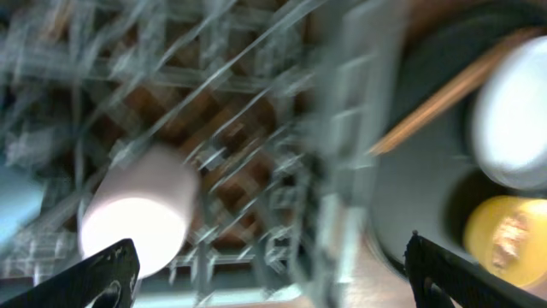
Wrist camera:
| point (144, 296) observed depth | 0.239 m |
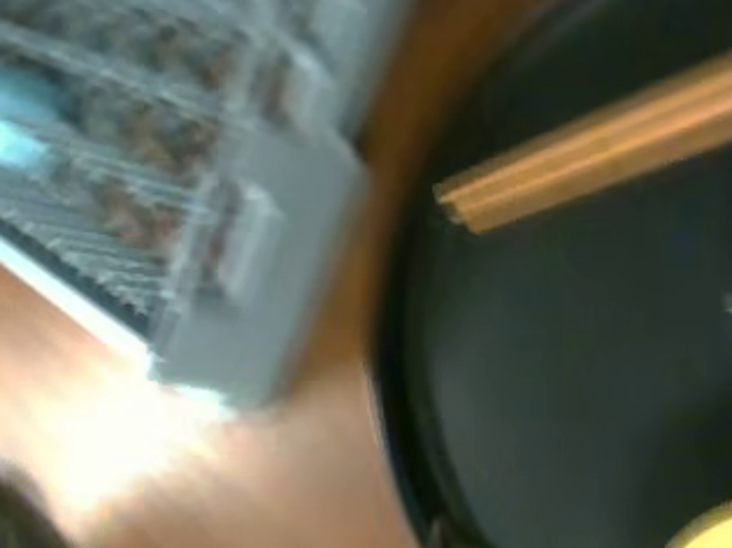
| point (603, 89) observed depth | 0.372 m |
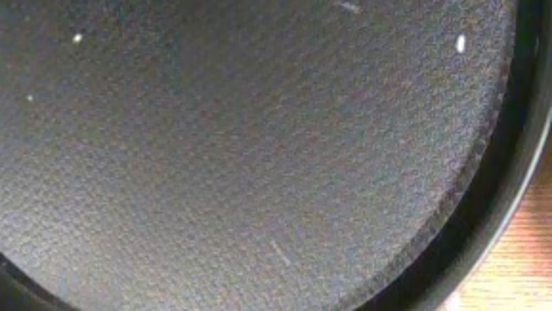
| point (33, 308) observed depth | 0.339 m |
